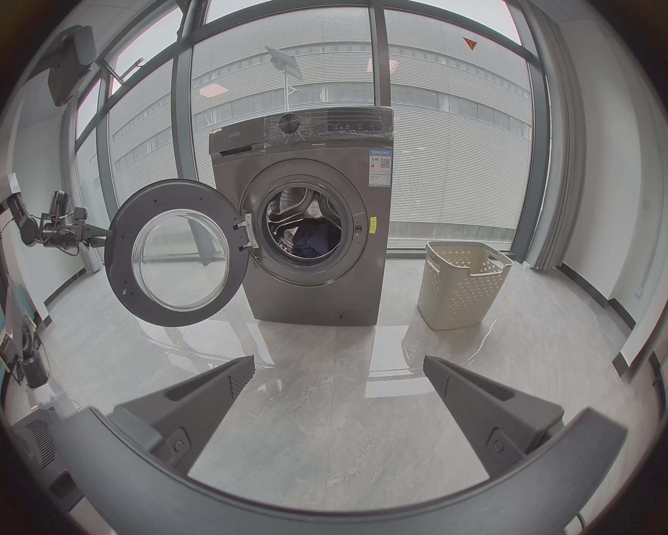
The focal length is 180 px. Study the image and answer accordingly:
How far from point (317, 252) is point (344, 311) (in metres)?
0.273

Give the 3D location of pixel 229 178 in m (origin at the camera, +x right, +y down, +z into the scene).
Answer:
(-0.352, -0.296, 0.509)

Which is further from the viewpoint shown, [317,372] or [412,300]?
[412,300]

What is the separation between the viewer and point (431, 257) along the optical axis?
2.315 ft

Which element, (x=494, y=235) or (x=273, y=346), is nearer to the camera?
(x=273, y=346)

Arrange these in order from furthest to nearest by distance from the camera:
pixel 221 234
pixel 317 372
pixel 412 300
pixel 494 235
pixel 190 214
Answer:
pixel 494 235 > pixel 412 300 > pixel 317 372 > pixel 221 234 > pixel 190 214

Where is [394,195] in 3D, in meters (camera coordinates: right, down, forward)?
(0.417, -0.504, 1.188)

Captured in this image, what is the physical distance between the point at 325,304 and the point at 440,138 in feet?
4.218

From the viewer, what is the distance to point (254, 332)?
2.569 feet

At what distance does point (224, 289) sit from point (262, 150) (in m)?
0.464

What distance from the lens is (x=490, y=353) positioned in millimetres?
594

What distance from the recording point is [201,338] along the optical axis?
72.7 centimetres

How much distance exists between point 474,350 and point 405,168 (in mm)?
1135

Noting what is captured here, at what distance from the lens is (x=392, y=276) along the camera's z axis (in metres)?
1.178

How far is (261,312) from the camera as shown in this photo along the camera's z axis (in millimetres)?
804

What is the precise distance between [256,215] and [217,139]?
0.291 m

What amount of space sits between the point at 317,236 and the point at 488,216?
147.4 cm

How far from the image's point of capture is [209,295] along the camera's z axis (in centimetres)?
52.2

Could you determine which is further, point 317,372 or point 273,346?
point 273,346

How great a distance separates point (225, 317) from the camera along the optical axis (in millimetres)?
862

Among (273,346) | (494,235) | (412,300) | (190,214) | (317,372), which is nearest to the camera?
(190,214)

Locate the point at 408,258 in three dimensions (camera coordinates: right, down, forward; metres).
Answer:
(0.593, -0.076, 1.399)

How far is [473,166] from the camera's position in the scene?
1022 millimetres
